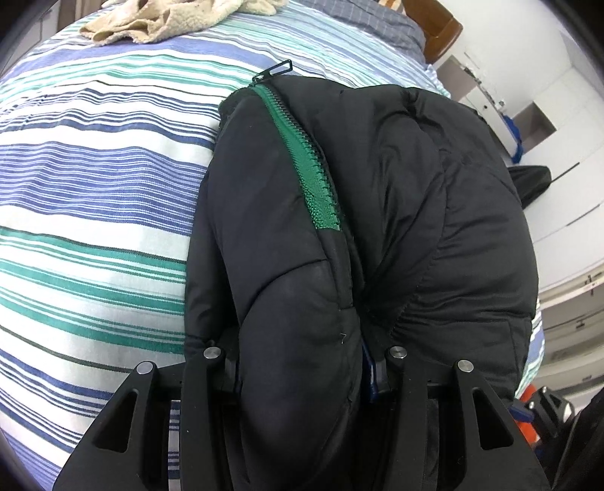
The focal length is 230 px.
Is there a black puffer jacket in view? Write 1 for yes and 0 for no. 1
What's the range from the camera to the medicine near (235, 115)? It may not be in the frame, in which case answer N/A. N/A
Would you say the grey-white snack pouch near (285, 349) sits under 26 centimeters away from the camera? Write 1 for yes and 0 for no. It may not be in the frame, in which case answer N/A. N/A
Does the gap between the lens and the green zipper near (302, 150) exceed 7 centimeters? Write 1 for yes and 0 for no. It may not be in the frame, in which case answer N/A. 1
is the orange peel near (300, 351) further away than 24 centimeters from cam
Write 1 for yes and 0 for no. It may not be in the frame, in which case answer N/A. N/A
